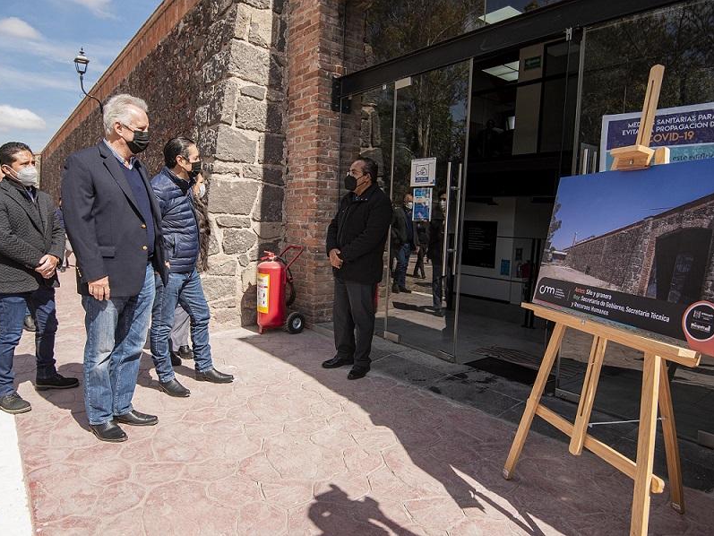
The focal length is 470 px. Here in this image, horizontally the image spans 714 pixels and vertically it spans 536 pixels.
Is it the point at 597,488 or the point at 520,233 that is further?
the point at 520,233

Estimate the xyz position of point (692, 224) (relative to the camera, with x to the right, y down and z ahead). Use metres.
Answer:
(1.46, -0.19, 2.05)

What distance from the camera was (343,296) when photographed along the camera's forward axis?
472 cm

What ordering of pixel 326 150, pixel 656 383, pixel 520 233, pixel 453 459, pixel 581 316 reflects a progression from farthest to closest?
pixel 520 233
pixel 326 150
pixel 453 459
pixel 581 316
pixel 656 383

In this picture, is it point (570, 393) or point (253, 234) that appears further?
point (253, 234)

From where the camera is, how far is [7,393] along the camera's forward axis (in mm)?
3539

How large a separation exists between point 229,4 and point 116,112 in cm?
377

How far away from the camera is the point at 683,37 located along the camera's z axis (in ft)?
10.9

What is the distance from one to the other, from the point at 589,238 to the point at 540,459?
148 cm

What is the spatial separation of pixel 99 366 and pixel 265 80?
4378mm

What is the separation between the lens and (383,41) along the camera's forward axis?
592cm

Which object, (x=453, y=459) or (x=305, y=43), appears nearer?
(x=453, y=459)

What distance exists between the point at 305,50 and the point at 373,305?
11.5 feet

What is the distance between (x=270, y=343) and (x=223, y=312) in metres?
0.97

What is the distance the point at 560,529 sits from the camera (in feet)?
7.70

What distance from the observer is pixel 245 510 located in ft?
8.01

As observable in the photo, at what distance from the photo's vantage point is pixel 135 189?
10.2ft

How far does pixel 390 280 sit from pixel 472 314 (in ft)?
8.73

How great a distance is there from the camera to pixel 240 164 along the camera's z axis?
603 centimetres

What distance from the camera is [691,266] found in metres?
2.01

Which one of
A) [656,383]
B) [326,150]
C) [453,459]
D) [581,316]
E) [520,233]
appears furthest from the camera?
[520,233]

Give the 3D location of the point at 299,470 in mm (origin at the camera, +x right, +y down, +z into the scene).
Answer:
(-342, 1205, 2834)

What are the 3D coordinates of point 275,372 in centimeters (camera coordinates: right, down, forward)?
(-78, 99, 453)
